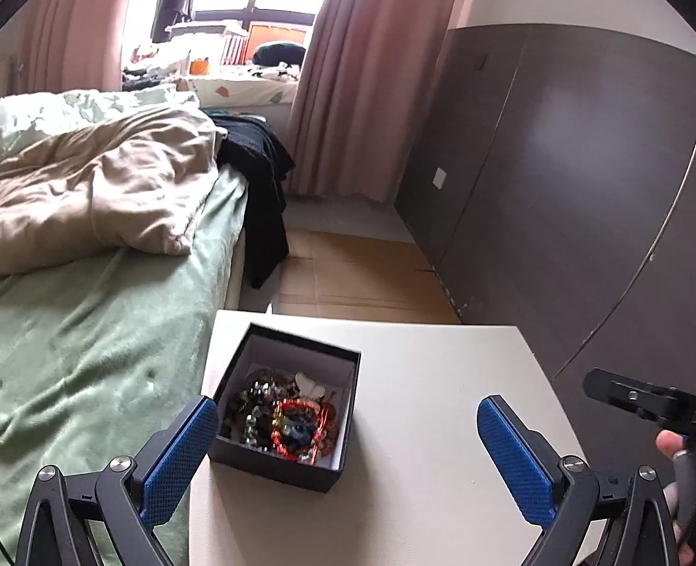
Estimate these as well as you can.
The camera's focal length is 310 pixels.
**Question:** Check if the spot at pixel column 554, row 249 is closer to camera than the spot at pixel column 461, row 331. (Y/N)
**Answer:** N

**Question:** The spot at pixel column 186, row 315 — depth?
**Answer:** The estimated depth of the spot at pixel column 186, row 315 from the camera is 33.0 cm.

**Question:** For the spot at pixel column 470, row 318 and the spot at pixel column 320, row 401, whose distance to the camera is larger?
**Answer:** Checking the spot at pixel column 470, row 318 against the spot at pixel column 320, row 401, the farther from the camera turns out to be the spot at pixel column 470, row 318.

**Question:** Distance, the spot at pixel column 554, row 249 to the spot at pixel column 320, row 401?
**Answer:** The segment joining the spot at pixel column 554, row 249 and the spot at pixel column 320, row 401 has a length of 80.0 cm.

**Question:** Find the distance between the spot at pixel column 351, row 64 and the camera.
**Answer:** The spot at pixel column 351, row 64 sits 126.2 cm from the camera.

